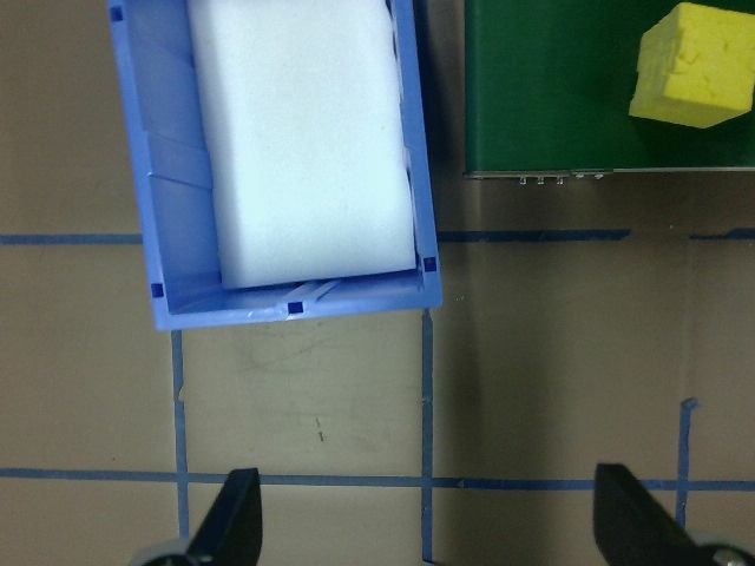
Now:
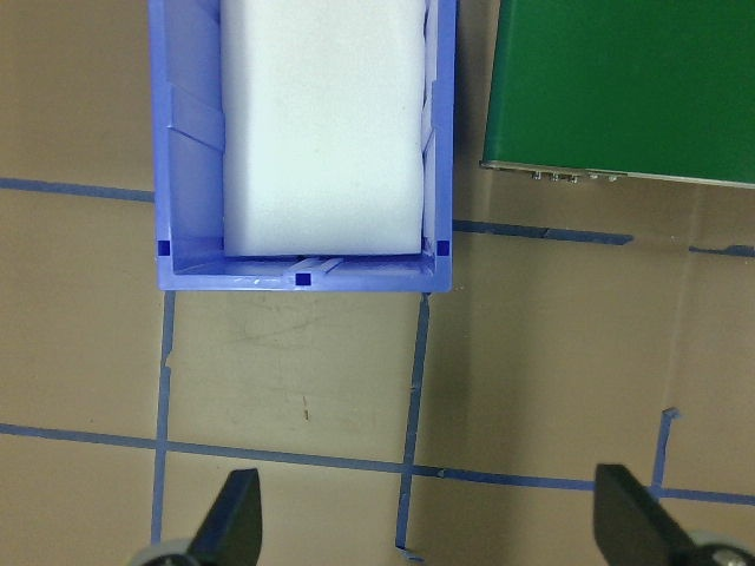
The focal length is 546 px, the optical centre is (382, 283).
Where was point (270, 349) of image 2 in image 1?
[279, 376]
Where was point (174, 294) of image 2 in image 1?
[179, 331]
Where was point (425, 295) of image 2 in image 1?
[426, 309]
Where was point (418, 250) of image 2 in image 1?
[413, 266]
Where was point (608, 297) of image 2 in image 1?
[611, 293]
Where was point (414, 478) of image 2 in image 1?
[434, 490]
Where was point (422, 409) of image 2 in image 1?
[435, 422]
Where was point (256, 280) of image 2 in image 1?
[250, 312]
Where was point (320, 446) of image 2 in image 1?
[337, 467]
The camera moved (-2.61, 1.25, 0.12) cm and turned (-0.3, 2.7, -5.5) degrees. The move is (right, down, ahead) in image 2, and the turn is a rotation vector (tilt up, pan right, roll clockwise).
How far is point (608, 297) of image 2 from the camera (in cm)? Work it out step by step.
In image 1: (611, 293)
Lens distortion: small
Without the rotation = (611, 293) rotated by (0.3, -2.7, 5.5) degrees = (579, 310)
Parallax in x = 579 − 608 = -29 px
Pixels from centre = 579 − 382 = 197 px
Depth = (focal length × move right − pixels from centre × move ahead) / parallax = (546 × (-2.61) − 197 × 0.12) / (-29) = (-1425.06 − 23.64) / (-29) = -1448.7 / (-29) = 50.0 cm
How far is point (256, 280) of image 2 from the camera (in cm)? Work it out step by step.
In image 1: (250, 312)
Lens distortion: small
Without the rotation = (250, 312) rotated by (0.3, -2.7, 5.5) degrees = (220, 295)
Parallax in x = 220 − 256 = -36 px
Pixels from centre = 220 − 382 = -162 px
Depth = (focal length × move right − pixels from centre × move ahead) / parallax = (546 × (-2.61) − (-162) × 0.12) / (-36) = (-1425.06 − (-19.44)) / (-36) = -1405.62 / (-36) = 39.0 cm
